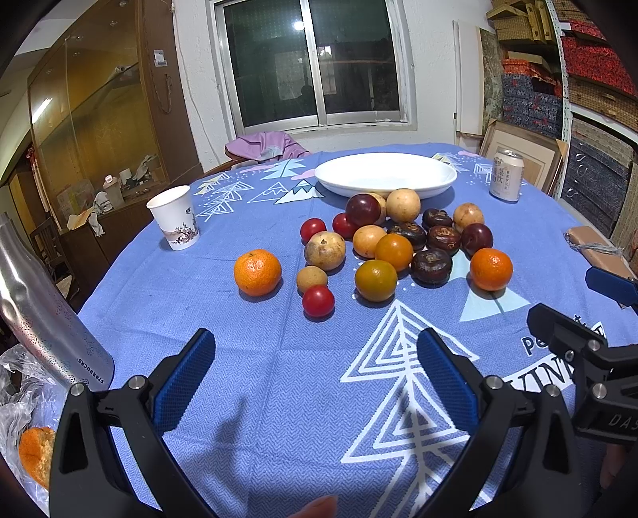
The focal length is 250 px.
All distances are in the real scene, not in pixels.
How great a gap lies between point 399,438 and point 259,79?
5.649ft

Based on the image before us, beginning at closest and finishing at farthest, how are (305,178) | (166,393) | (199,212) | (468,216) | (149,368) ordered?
(166,393) < (149,368) < (468,216) < (199,212) < (305,178)

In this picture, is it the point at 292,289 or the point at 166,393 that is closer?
the point at 166,393

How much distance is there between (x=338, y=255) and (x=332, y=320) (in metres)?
0.068

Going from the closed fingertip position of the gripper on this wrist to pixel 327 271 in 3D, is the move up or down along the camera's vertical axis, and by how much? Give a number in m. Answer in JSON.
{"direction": "up", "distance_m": 0.026}

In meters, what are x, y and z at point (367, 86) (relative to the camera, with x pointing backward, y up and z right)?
(-1.232, 1.114, 0.333)

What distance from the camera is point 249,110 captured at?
1.336 m

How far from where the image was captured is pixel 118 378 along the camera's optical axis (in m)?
0.161

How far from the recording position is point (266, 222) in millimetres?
366

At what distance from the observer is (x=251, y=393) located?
0.156 metres

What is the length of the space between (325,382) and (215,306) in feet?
0.454

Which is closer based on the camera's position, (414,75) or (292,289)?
(292,289)

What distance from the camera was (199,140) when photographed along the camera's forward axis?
1.278m

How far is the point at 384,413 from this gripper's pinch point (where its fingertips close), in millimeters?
78

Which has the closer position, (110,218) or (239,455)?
(239,455)

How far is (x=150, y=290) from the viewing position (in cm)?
26.2

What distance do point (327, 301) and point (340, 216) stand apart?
12.9 cm

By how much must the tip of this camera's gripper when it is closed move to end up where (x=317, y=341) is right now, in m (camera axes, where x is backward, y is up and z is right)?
(-0.058, -0.028, 0.002)

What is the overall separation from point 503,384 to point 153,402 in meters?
0.115

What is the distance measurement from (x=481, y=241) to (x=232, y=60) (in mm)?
1700

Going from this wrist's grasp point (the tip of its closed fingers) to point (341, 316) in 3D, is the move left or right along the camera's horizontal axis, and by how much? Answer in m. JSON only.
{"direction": "right", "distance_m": 0.023}

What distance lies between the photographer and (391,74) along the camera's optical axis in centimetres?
116.8

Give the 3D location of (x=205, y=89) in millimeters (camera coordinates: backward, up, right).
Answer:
(-1083, 1033, -655)

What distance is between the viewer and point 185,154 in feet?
3.855

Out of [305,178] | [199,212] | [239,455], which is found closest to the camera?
[239,455]

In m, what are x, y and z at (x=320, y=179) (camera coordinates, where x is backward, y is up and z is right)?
(-0.370, 0.131, 0.009)

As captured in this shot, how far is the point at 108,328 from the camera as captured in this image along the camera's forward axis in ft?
0.697
